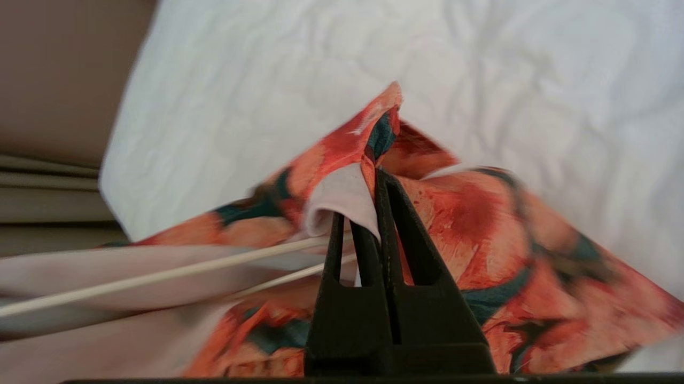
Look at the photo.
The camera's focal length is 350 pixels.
Guess how far pixel (634, 179) is from the lens. Measure in centimetres.
24.7 centimetres

Camera distance of pixel (454, 49) in centimetres?
32.0 centimetres

which one closer to camera, pixel (594, 105) or pixel (388, 63)?
Pixel (594, 105)

distance pixel (388, 63) and pixel (545, 55)
Measure in centimetres.
14.6 centimetres

Estimate, in the real 3D scene, the distance from pixel (454, 49) to pixel (634, 179). Measure in centimetres.
18.0 centimetres

